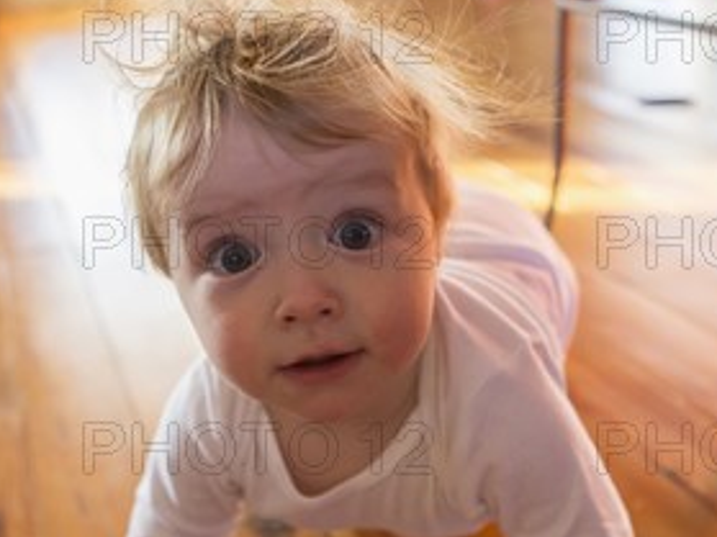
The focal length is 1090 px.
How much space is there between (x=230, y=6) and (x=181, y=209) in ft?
0.37

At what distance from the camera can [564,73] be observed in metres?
1.22

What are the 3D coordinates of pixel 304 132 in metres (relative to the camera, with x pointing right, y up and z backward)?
(-0.03, 0.06, -0.51)

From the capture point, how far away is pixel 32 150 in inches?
82.5

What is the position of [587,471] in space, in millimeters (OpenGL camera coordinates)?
(122, -109, -581)

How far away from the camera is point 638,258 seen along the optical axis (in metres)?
1.24

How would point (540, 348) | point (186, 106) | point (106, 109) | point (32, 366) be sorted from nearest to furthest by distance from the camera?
point (186, 106) → point (540, 348) → point (32, 366) → point (106, 109)

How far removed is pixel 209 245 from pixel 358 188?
8 centimetres

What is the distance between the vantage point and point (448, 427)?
59 cm

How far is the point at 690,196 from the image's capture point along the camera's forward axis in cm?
141

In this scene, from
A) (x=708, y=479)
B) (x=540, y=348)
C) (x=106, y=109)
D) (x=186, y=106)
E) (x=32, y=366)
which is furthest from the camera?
(x=106, y=109)

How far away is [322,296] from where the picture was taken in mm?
508

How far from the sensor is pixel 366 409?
0.60m

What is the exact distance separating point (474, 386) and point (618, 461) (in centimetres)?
33

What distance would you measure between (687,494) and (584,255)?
49 centimetres

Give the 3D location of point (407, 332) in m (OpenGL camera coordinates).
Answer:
(0.02, -0.03, -0.53)

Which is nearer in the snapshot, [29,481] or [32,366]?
[29,481]

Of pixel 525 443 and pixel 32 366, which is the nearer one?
pixel 525 443

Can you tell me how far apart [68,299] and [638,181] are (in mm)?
775

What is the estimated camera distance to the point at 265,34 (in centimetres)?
54

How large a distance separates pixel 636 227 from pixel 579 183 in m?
0.19

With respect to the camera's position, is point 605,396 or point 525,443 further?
point 605,396

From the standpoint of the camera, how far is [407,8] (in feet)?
2.34
